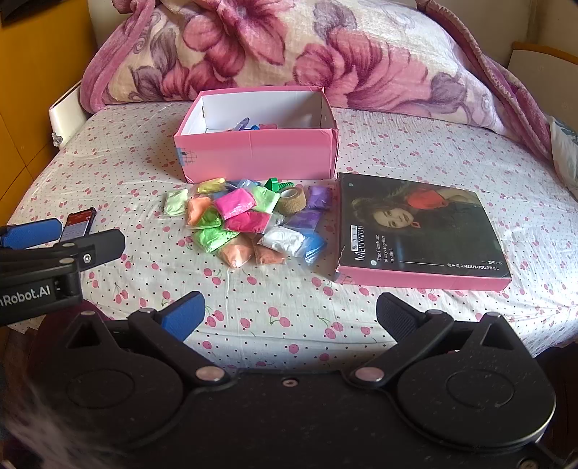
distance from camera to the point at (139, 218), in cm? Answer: 42.7 centimetres
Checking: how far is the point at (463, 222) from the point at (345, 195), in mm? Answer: 206 millimetres
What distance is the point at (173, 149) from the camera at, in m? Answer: 0.566 metres
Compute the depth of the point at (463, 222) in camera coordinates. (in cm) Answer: 37.6 centimetres
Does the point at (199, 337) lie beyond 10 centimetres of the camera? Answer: yes
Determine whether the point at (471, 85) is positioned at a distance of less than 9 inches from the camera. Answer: no
